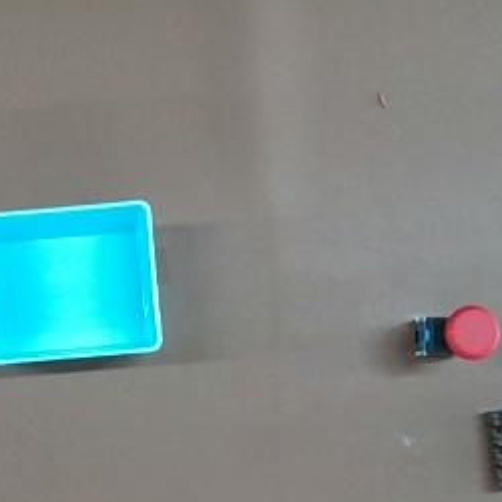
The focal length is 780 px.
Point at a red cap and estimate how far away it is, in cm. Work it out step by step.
Pixel: (470, 334)
Opposite edges: (445, 326), (499, 337)
Size in pixels = √((499 - 445)² + (337 - 326)²) = 55 px
True size ≈ 3.9 cm
Depth = focal length · true size / size in pixels = 780 · 3.9 / 55 = 55.3 cm
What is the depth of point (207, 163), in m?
0.63
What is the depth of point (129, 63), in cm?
62.8
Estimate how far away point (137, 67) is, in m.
0.63
